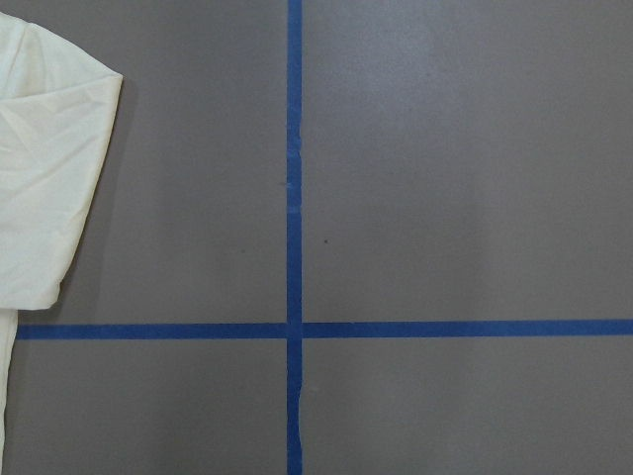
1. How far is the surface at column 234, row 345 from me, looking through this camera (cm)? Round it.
approximately 30 centimetres
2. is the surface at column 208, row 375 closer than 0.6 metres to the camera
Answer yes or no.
yes
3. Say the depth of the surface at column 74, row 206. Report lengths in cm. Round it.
approximately 30 centimetres
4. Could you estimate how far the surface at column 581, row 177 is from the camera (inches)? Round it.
approximately 12 inches
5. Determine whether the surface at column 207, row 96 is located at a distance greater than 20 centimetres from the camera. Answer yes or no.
yes
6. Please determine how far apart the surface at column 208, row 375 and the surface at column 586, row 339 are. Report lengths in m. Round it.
approximately 0.24 metres
